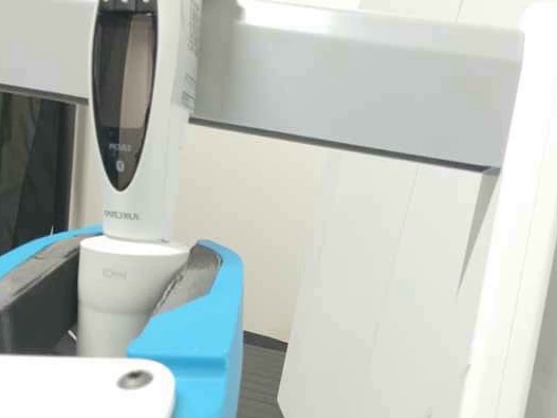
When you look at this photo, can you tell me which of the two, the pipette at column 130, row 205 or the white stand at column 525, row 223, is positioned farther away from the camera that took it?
white stand

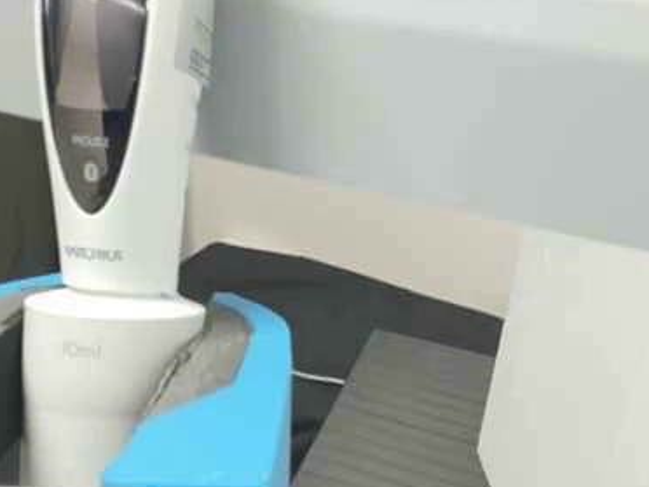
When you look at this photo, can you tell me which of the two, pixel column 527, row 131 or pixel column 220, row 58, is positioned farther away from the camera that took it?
pixel column 220, row 58

